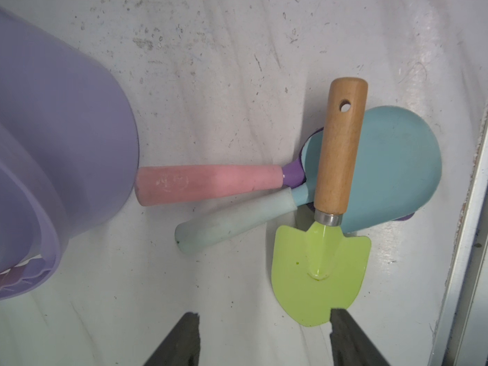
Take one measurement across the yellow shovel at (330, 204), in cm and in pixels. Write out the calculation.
Actual size ≈ 17.7 cm
Opposite edges: (304, 325), (359, 78)
Apparent size = √((359 - 304)² + (325 - 78)²) = 253 px
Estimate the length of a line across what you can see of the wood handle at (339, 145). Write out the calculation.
Actual size ≈ 2.1 cm
Opposite edges: (322, 142), (357, 148)
Apparent size = √((357 - 322)² + (148 - 142)²) = 36 px
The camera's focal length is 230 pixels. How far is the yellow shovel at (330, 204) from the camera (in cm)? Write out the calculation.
Depth = focal length × actual size / apparent size = 230 × 17.7 / 253 = 16.1 cm
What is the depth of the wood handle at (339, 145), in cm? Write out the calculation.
Depth = focal length × actual size / apparent size = 230 × 2.1 / 36 = 13.4 cm
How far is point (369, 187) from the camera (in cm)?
15.8
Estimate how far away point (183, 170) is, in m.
0.155
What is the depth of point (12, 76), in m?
0.107
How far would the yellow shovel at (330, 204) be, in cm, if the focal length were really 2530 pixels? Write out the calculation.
Depth = focal length × actual size / apparent size = 2530 × 17.7 / 253 = 177.0 cm
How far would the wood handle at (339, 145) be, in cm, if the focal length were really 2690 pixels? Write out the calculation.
Depth = focal length × actual size / apparent size = 2690 × 2.1 / 36 = 156.9 cm
